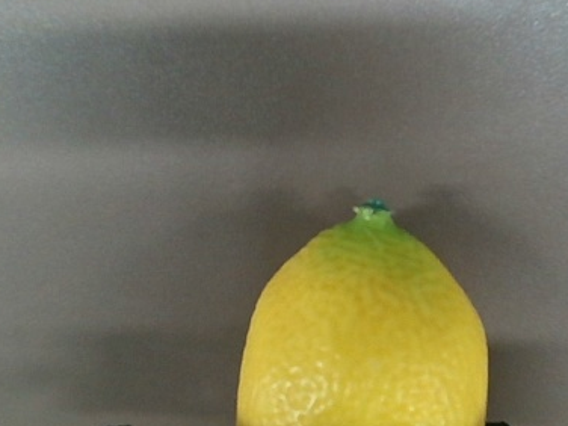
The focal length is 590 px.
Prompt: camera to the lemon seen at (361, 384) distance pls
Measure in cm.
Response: 12.0

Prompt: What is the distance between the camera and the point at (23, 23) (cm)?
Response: 17.0

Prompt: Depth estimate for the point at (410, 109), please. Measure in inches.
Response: 6.1

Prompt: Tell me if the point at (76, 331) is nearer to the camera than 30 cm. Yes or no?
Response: yes

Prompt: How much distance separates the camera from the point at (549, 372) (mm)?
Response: 169

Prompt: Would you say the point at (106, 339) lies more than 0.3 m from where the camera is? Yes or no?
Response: no

